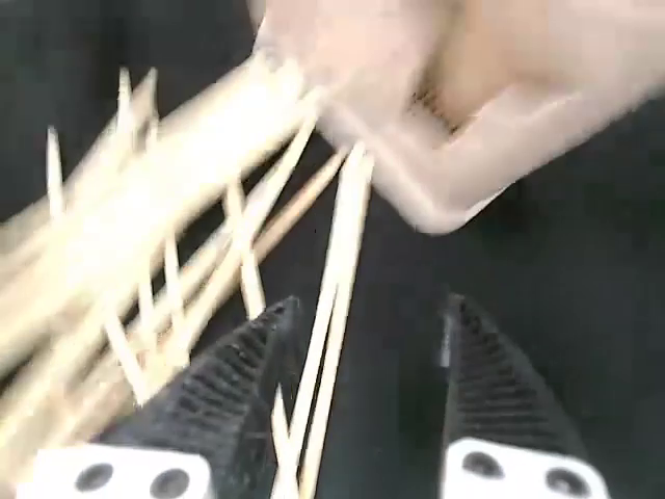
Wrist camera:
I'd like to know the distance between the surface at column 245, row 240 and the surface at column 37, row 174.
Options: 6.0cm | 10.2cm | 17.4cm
10.2cm
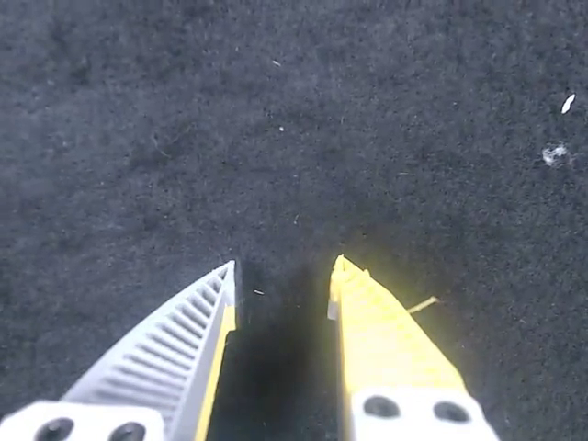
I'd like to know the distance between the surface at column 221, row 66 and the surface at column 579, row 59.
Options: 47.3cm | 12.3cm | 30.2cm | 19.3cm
12.3cm
